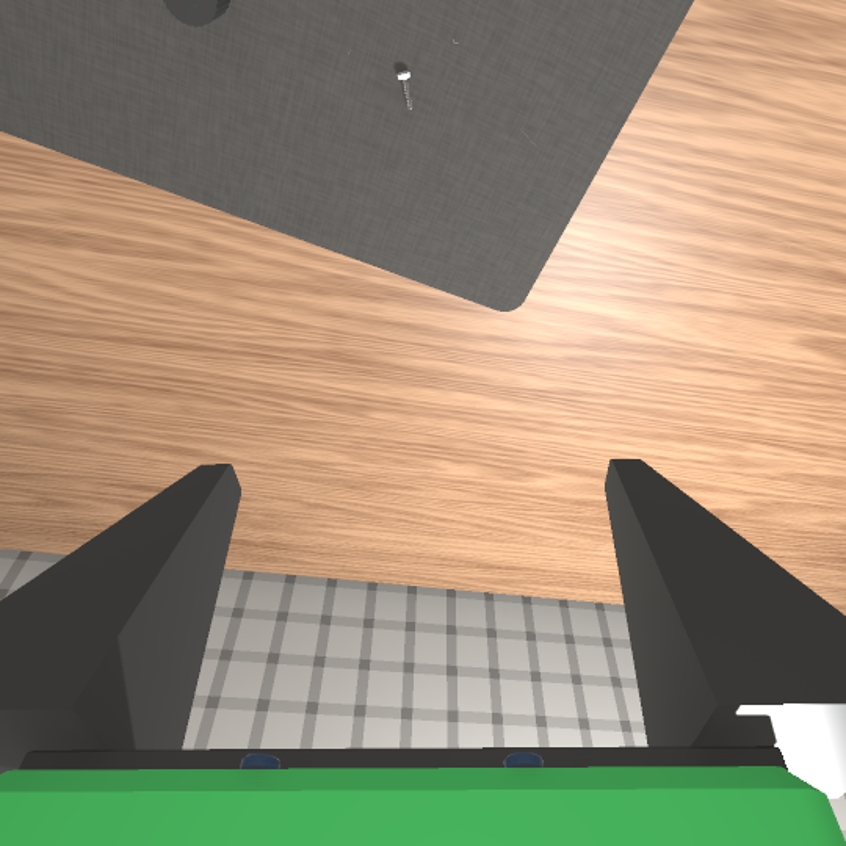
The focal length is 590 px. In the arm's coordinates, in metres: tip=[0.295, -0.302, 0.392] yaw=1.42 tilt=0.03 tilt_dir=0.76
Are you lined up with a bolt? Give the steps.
Bolt: at (406, 86)
Going straight down, the gripper lands at: (433, 109)
Gap right in the picture ~ -0.015 m
Gap up in the picture ~ 0.014 m
Picture right, in the arm's axes = (cos(yaw), sin(yaw)) = (cos(1.42), sin(1.42)) = (0.150, 0.989)
Picture up, in the arm's axes = (-sin(yaw), cos(yaw)) = (-0.989, 0.150)
Move = gap right * picture right + gap up * picture up = -0.015 * (0.150, 0.989) + 0.014 * (-0.989, 0.150) = (-0.016, -0.013) m
Goal = tip + move = (0.295, -0.302) + (-0.016, -0.013) = (0.279, -0.315) m
Distance to move = sqrt((-0.016)**2 + (-0.013)**2) = 0.021 m
Lined up (within 0.02 m)? 0.021 >= 0.02, so no
